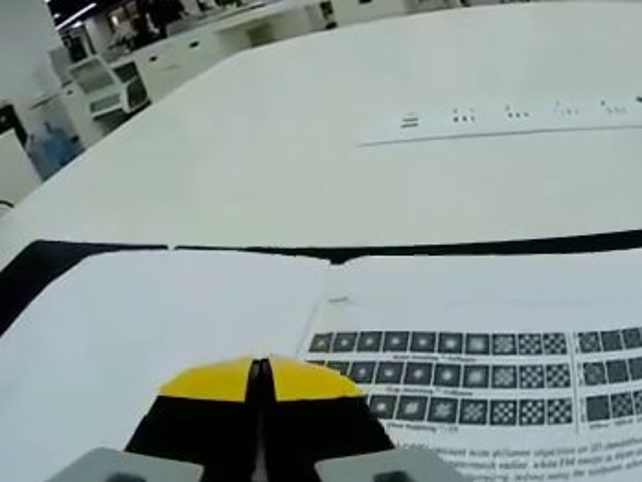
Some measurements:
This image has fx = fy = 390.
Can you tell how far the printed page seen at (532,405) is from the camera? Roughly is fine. approx. 9 cm
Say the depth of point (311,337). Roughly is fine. approx. 14 cm
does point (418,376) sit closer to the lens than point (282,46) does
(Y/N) Y
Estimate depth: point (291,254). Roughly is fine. approx. 19 cm
